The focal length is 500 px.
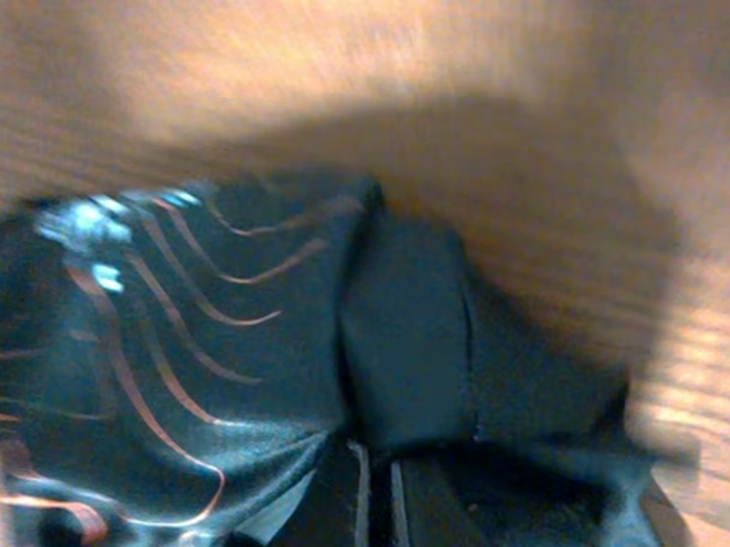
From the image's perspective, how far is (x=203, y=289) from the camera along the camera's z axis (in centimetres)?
16.1

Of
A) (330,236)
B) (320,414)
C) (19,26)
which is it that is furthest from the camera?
(19,26)

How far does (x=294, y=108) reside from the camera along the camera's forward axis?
6.29 inches

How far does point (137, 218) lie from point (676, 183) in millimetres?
172

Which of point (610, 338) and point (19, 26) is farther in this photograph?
point (19, 26)

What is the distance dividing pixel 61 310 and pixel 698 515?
226 mm

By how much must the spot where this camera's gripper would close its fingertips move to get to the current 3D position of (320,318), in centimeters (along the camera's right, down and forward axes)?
(-1.5, -2.2, 4.7)

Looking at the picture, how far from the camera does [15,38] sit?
0.596 ft

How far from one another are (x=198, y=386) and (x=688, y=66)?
166mm

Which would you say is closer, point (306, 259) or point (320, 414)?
point (320, 414)

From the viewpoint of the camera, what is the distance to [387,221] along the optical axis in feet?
0.504

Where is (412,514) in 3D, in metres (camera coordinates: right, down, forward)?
(0.006, 0.030, 0.062)

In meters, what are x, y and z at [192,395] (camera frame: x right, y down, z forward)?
(-0.052, 0.037, 0.150)

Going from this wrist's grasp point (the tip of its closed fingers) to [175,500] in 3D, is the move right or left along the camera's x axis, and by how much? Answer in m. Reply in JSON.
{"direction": "left", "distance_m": 0.057}

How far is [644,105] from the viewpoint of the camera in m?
0.134

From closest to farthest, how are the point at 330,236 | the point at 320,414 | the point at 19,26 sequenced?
the point at 320,414 < the point at 330,236 < the point at 19,26

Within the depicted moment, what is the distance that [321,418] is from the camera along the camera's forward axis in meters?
0.127

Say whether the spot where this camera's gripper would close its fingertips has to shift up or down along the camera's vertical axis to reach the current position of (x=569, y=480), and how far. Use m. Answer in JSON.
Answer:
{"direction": "down", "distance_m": 0.025}

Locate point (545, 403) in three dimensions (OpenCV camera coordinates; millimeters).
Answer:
(50, 36, 134)

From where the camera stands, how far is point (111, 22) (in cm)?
17.1

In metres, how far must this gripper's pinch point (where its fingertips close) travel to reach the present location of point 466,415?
0.040

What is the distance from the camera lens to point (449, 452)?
125 mm

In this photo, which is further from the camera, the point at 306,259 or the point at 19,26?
the point at 19,26

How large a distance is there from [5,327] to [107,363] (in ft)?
0.208

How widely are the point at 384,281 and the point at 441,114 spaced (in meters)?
0.054

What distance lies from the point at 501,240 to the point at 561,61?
0.176 feet

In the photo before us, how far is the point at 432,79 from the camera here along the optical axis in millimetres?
147
